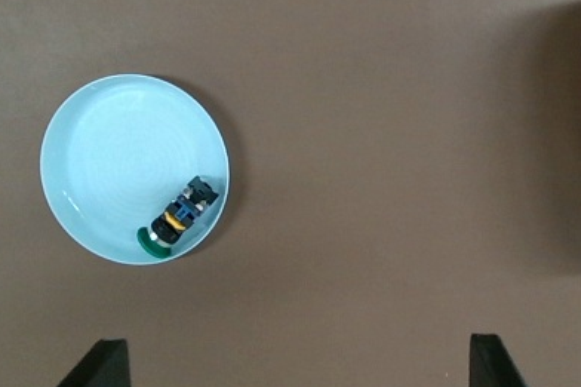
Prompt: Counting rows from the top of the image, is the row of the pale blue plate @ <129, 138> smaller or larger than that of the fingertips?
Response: smaller

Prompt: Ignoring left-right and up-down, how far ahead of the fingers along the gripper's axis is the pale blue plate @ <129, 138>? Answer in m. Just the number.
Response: 0.40

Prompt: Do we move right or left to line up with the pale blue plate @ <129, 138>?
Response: left

